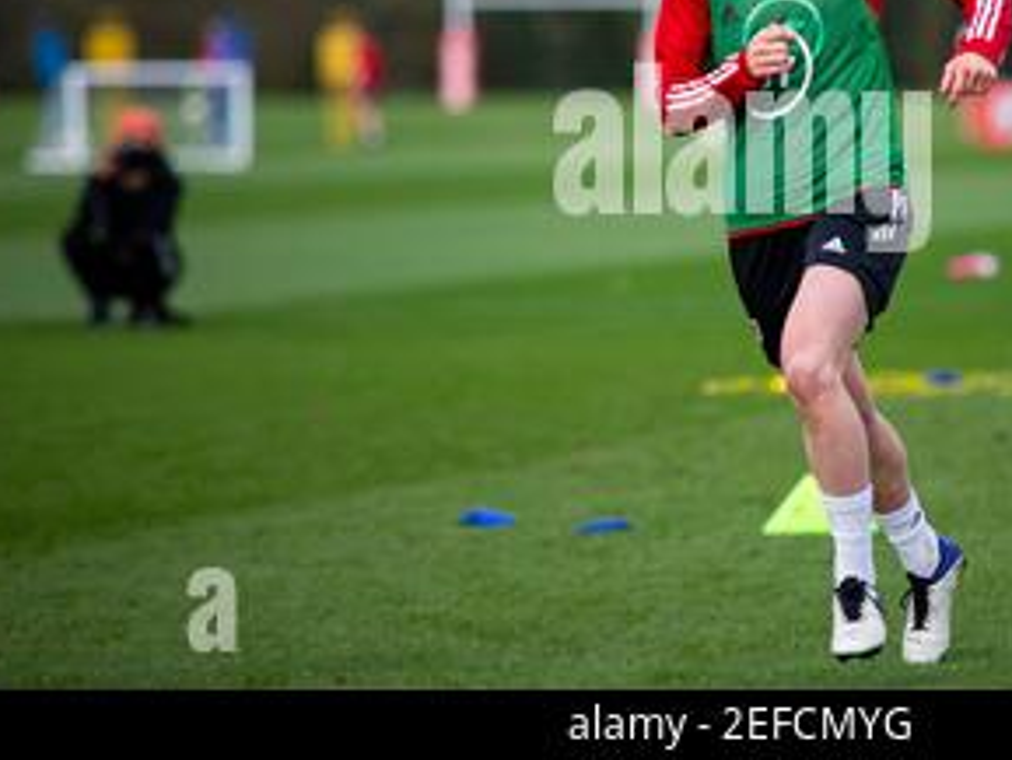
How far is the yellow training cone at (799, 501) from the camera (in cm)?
1923.4
